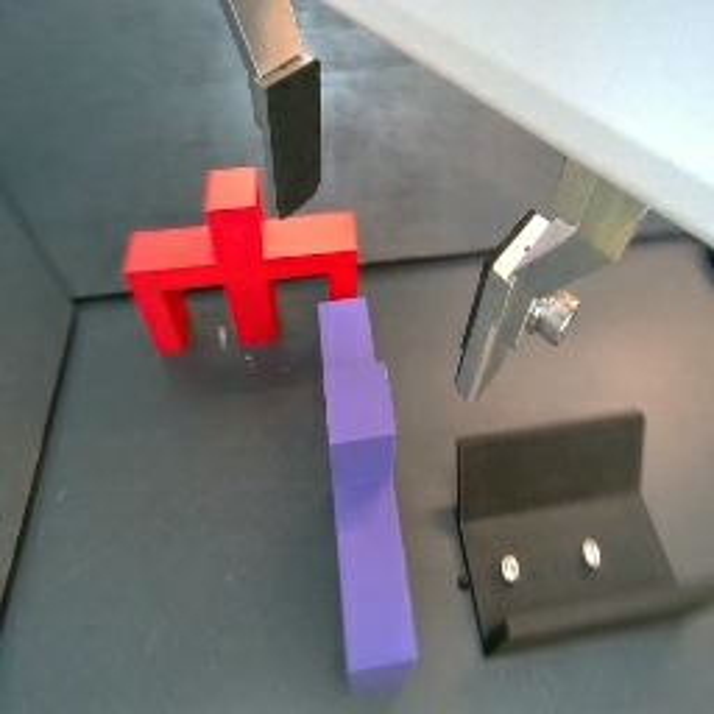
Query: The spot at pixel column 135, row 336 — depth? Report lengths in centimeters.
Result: About 34.9cm.
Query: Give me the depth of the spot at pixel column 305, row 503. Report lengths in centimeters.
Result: About 28.5cm.
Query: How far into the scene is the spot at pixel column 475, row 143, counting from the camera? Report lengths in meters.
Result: About 0.363m.
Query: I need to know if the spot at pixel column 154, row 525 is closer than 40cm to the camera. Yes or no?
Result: Yes.
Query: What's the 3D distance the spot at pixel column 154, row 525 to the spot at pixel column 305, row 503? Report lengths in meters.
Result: About 0.097m.
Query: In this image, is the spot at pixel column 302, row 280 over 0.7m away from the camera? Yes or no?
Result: No.
